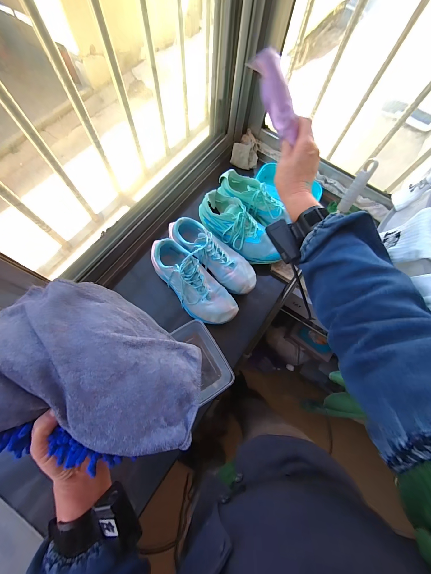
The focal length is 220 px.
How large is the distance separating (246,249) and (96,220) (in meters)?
0.482

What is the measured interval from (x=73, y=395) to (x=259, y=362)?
1.021 metres

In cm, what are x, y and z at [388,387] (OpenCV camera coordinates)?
(15.3, 8.9, 19.7)

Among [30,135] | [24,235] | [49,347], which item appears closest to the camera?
[49,347]

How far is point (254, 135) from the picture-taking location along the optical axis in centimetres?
79.7

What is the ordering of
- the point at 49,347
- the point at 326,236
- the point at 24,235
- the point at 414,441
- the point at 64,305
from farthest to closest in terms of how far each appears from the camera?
the point at 24,235 → the point at 326,236 → the point at 64,305 → the point at 49,347 → the point at 414,441

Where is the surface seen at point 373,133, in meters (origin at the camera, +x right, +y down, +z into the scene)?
(0.501, -0.490, 0.708)

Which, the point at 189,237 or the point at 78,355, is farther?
the point at 189,237

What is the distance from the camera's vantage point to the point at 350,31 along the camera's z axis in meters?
0.564

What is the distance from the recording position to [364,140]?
2.428 feet

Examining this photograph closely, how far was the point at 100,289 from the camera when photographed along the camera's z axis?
12.14 inches

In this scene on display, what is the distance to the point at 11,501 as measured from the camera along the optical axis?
46.4 cm

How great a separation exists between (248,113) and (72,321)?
82.1 cm

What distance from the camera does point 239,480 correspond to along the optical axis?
1.243 ft

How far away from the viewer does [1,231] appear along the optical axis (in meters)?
0.562

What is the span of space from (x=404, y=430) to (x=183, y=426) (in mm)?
214

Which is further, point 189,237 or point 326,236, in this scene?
point 189,237

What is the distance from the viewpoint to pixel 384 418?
191 mm

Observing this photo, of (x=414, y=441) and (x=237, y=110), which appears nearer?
(x=414, y=441)

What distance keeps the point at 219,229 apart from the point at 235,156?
0.324m

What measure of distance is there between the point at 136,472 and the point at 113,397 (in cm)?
39.0

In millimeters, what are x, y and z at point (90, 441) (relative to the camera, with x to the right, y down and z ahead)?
(-130, 161, 233)

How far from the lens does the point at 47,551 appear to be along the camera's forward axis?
26.6cm
